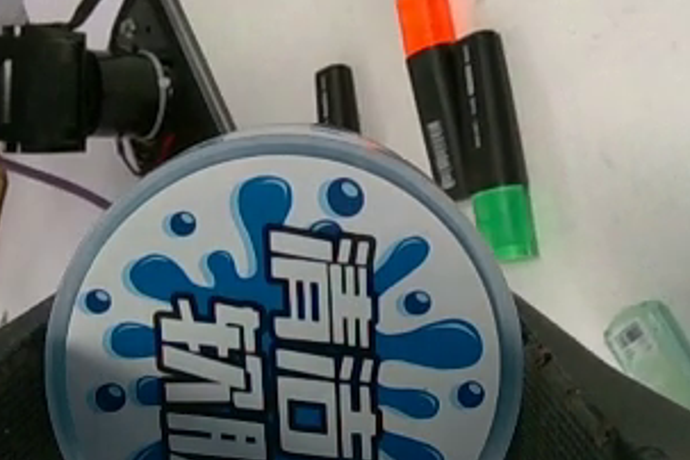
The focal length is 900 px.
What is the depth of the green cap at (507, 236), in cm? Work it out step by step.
Actual size ≈ 3.2 cm
Edge pixels: (498, 190), (513, 261)
Size in pixels = √((513 - 498)² + (261 - 190)²) = 73 px
Depth = focal length × actual size / size in pixels = 900 × 3.2 / 73 = 39.5 cm
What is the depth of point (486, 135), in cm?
39.7
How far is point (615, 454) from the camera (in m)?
0.08
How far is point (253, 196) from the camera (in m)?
0.12
